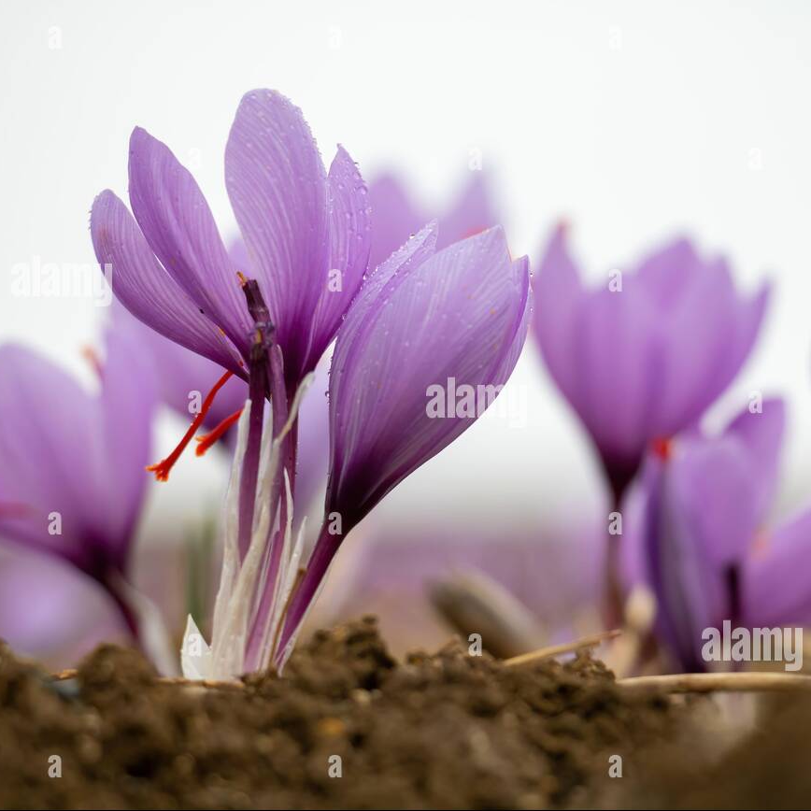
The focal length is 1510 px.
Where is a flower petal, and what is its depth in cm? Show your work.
Location: (419, 363)
Endpoints: (332, 509), (502, 234)
Size in the image = sqrt((502 - 332)^2 + (509 - 234)^2) = 323 px
True size: about 4.5 cm
Distance = focal length * true size / size in the image = 1510 * 4.5 / 323 = 21.0 cm
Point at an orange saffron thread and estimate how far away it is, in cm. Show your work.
Location: (189, 433)
Endpoints: (156, 479), (230, 372)
Size in the image = sqrt((230 - 156)^2 + (479 - 372)^2) = 130 px
True size: about 2.0 cm
Distance = focal length * true size / size in the image = 1510 * 2.0 / 130 = 23.2 cm
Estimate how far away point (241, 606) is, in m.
0.217
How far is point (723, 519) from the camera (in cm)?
28.2
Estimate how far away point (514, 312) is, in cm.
20.9
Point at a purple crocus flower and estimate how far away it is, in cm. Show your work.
Location: (246, 304)
Endpoints: (241, 100), (250, 669)
Size in the image = sqrt((250 - 241)^2 + (669 - 100)^2) = 569 px
True size: about 8.1 cm
Distance = focal length * true size / size in the image = 1510 * 8.1 / 569 = 21.5 cm
